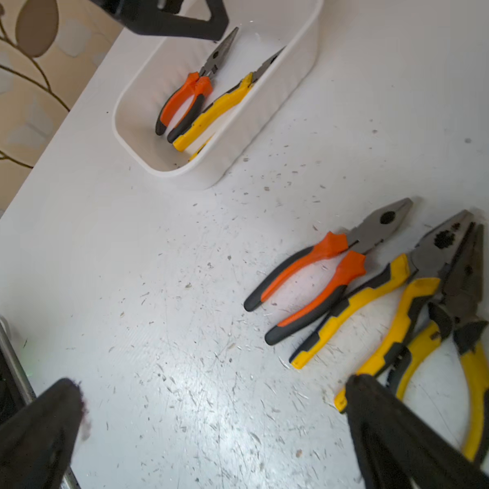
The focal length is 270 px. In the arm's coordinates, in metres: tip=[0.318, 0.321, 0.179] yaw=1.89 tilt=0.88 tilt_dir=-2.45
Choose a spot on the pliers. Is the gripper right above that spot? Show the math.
Pliers: at (383, 221)
Spot straight below the gripper: (286, 364)
Gap right in the image ~ 0.091 m
Gap up in the image ~ 0.109 m
Image right, in the arm's axes = (cos(yaw), sin(yaw)) = (cos(1.89), sin(1.89)) = (-0.314, 0.949)
Image up, in the arm's axes = (-sin(yaw), cos(yaw)) = (-0.949, -0.314)
Move = gap right * image right + gap up * image up = 0.091 * (-0.314, 0.949) + 0.109 * (-0.949, -0.314) = (-0.132, 0.052) m
New position = tip + move = (0.318, 0.321) + (-0.132, 0.052) = (0.186, 0.373) m
Distance to move = sqrt((-0.132)**2 + 0.052**2) = 0.142 m
Lined up (within 0.02 m)? 0.142 >= 0.02, so no
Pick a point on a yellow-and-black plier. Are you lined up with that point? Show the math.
Yellow-and-black plier: at (192, 131)
Spot straight below the gripper: (286, 364)
Gap right in the image ~ -0.089 m
Gap up in the image ~ 0.245 m
Image right, in the arm's axes = (cos(yaw), sin(yaw)) = (cos(1.89), sin(1.89)) = (-0.314, 0.949)
Image up, in the arm's axes = (-sin(yaw), cos(yaw)) = (-0.949, -0.314)
Move = gap right * image right + gap up * image up = -0.089 * (-0.314, 0.949) + 0.245 * (-0.949, -0.314) = (-0.205, -0.161) m
New position = tip + move = (0.318, 0.321) + (-0.205, -0.161) = (0.113, 0.160) m
Distance to move = sqrt((-0.205)**2 + (-0.161)**2) = 0.261 m
Lined up (within 0.02 m)? 0.261 >= 0.02, so no
